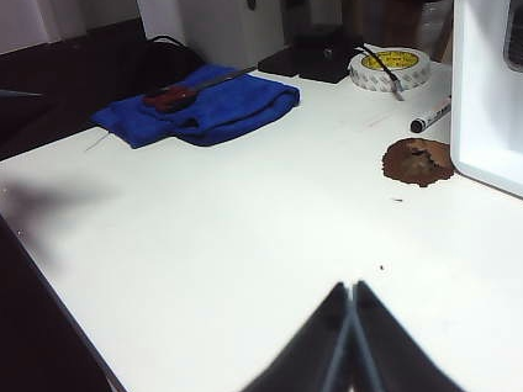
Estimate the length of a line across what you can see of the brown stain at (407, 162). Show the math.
Actual span ≈ 7.3 cm
Edge pixels: (382, 162), (450, 162)
Span in pixels = 450 - 382 = 68 px
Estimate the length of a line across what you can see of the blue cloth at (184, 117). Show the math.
Actual span ≈ 24.3 cm
Edge pixels: (113, 132), (298, 96)
Span in pixels = sqrt((298 - 113)^2 + (132 - 96)^2) = 188 px
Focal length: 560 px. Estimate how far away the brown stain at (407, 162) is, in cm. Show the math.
Depth = focal length * actual span / span in pixels = 560 * 7.3 / 68 = 60.1 cm
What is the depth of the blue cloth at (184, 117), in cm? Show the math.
Depth = focal length * actual span / span in pixels = 560 * 24.3 / 188 = 72.4 cm
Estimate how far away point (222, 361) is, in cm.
39.1
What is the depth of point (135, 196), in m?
0.595
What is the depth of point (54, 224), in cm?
56.3
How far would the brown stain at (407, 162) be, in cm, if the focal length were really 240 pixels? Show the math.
Depth = focal length * actual span / span in pixels = 240 * 7.3 / 68 = 25.8 cm
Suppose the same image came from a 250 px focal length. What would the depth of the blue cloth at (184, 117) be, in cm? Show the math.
Depth = focal length * actual span / span in pixels = 250 * 24.3 / 188 = 32.3 cm
